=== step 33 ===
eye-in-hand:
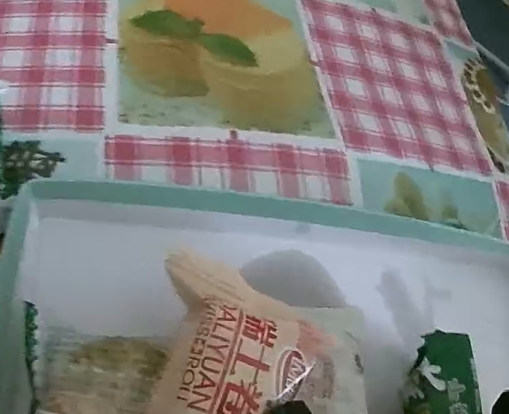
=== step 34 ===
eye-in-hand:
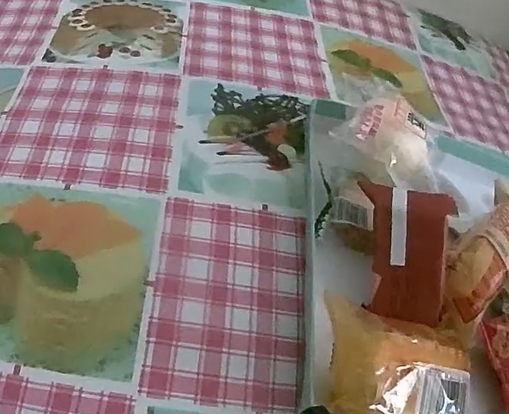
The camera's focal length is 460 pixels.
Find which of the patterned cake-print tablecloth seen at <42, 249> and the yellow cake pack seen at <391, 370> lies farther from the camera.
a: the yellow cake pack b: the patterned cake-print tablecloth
b
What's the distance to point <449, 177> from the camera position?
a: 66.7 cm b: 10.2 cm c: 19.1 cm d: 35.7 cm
d
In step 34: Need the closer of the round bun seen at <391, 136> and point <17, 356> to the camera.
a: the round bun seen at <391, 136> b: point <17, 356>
b
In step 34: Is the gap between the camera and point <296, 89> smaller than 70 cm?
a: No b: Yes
b
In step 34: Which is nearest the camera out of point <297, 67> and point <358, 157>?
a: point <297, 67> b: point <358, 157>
b
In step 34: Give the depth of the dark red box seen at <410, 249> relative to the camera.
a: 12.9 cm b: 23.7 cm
b
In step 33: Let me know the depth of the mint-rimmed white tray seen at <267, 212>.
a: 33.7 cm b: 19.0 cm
b
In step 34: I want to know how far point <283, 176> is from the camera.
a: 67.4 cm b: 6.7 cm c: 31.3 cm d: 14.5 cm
c
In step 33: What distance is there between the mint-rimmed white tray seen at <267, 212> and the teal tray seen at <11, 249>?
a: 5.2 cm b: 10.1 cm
b
